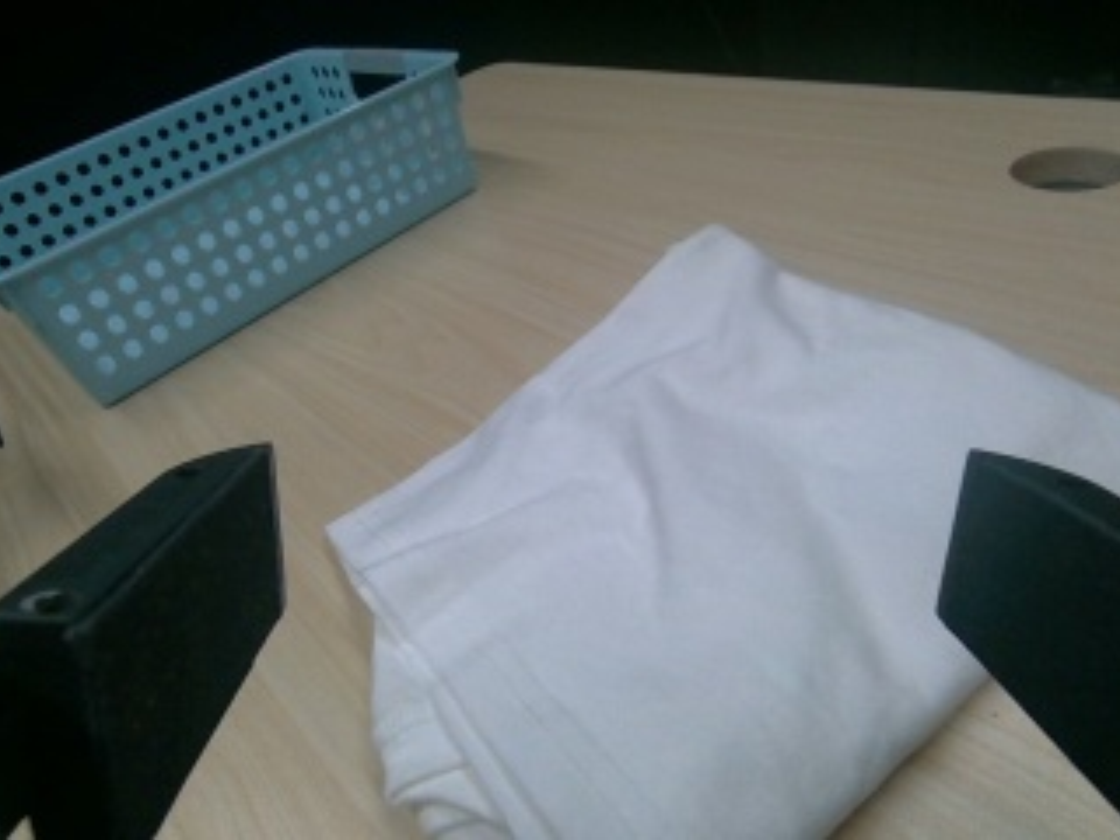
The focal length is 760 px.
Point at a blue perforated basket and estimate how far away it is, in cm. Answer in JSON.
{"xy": [176, 222], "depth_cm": 38.6}
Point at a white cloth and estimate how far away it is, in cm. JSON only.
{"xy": [673, 663], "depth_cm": 19.1}
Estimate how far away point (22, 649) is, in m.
0.058
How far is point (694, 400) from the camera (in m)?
0.258
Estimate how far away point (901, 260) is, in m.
0.336
